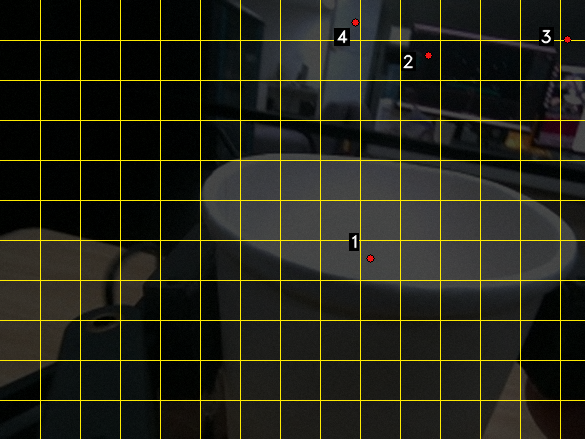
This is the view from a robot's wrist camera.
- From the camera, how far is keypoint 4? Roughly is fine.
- I'd estimate 15 feet.
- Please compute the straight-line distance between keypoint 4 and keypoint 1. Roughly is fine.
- Just about 17 feet.
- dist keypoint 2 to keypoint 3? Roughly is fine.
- It's about 8 feet.
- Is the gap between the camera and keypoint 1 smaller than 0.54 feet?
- Yes.
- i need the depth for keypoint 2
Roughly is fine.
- Somewhere near 5 feet.
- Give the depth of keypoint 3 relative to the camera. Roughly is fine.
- Approximately 10 feet.
